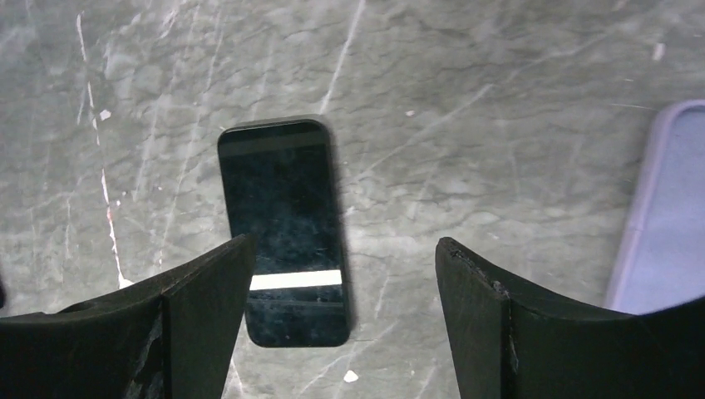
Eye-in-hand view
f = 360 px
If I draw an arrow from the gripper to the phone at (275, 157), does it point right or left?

left

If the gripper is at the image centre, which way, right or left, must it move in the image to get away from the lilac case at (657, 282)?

left

